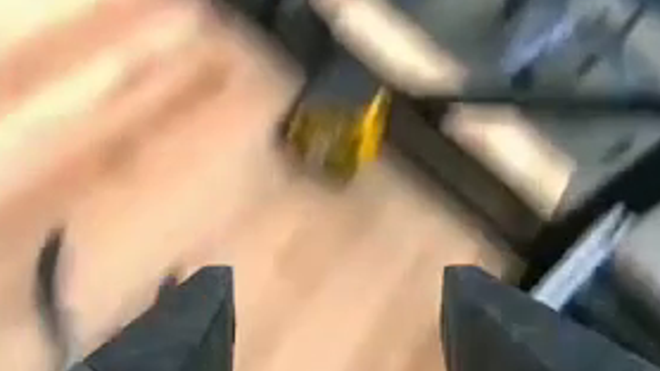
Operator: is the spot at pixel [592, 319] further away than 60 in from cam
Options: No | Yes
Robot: No
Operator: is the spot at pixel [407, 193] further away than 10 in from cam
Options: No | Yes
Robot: Yes
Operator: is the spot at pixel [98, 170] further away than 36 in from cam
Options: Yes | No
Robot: No
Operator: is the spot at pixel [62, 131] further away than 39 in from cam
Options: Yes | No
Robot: No
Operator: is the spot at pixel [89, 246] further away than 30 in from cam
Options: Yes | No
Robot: No
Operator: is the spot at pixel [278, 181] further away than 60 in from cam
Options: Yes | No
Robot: No
